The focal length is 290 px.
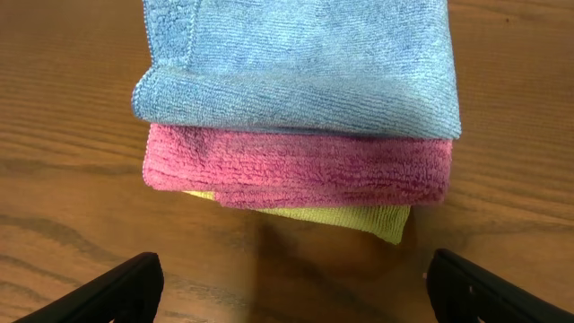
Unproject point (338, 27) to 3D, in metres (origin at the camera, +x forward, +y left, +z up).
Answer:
(0.149, -0.025, 0.069)

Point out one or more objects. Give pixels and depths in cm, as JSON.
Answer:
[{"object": "pink cloth", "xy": [296, 170], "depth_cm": 14.2}, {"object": "blue cloth", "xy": [296, 62], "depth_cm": 14.5}, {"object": "yellow cloth", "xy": [360, 218], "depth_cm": 16.5}]

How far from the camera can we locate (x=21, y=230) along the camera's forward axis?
19.5 centimetres

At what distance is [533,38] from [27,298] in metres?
0.410

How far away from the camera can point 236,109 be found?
123 millimetres

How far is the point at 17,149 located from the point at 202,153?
0.186 meters

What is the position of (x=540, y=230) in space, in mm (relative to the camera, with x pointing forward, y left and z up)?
(172, -150, -41)

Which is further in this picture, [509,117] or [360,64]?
[509,117]

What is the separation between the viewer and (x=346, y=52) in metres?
0.143

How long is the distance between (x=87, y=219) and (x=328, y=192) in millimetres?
166

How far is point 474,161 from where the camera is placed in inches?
7.65

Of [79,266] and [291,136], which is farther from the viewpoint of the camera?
[79,266]

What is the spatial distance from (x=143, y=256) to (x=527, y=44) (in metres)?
0.307

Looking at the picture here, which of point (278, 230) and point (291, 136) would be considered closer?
point (291, 136)

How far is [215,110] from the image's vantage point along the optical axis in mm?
124

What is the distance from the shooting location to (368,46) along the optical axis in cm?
14.2

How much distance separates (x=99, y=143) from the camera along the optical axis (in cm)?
22.2

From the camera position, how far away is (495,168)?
191 millimetres
